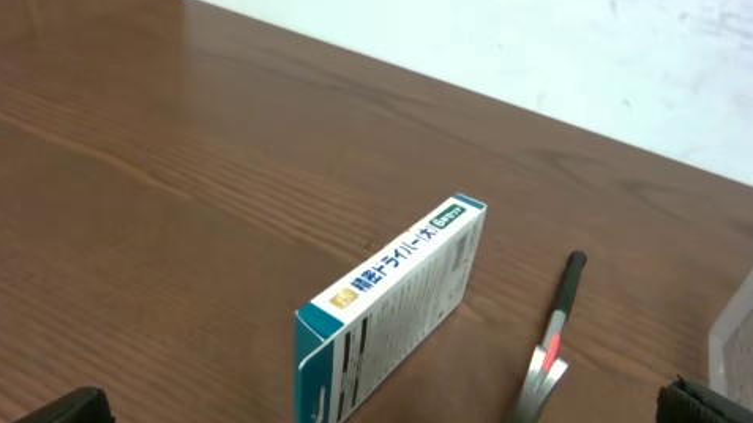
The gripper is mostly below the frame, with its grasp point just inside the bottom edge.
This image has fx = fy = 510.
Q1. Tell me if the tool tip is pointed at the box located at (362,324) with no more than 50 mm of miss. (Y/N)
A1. N

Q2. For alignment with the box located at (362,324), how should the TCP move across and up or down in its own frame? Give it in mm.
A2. left by 17 / down by 62

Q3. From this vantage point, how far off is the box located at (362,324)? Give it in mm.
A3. 221

